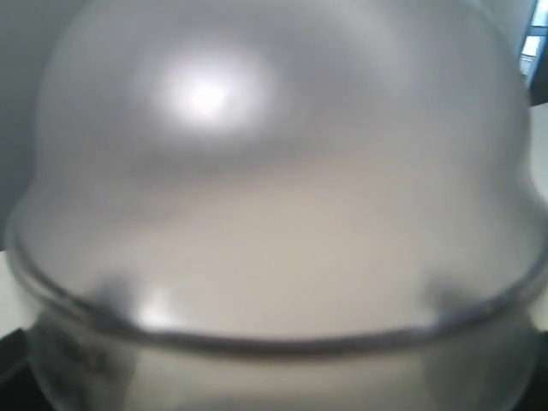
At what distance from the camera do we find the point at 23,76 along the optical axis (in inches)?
25.27

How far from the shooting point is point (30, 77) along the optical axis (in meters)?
0.648
